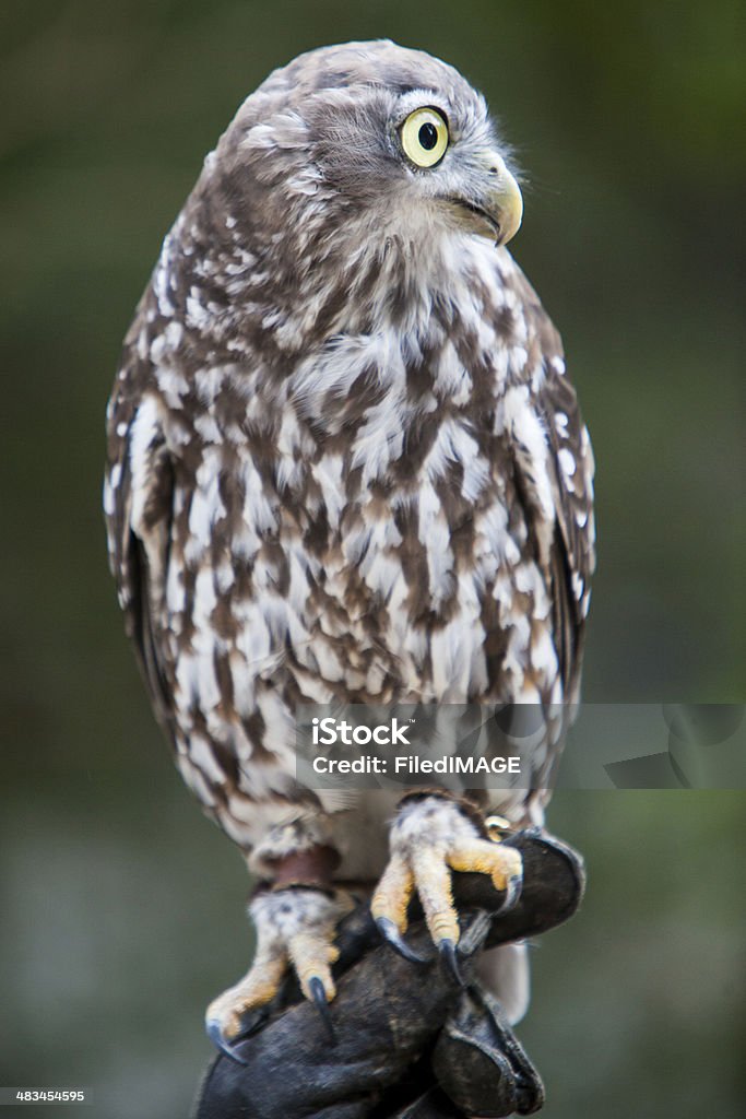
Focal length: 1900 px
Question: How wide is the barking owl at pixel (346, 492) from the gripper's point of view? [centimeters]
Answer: 15.8 cm

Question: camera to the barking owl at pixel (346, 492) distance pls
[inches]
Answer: 24.3 in

